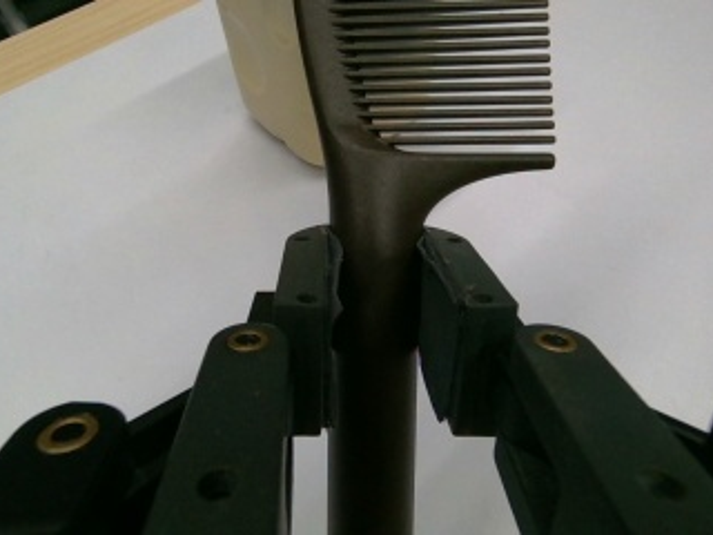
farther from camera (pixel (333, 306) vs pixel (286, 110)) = Pixel (286, 110)
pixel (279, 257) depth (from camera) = 221mm
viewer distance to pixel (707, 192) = 238mm
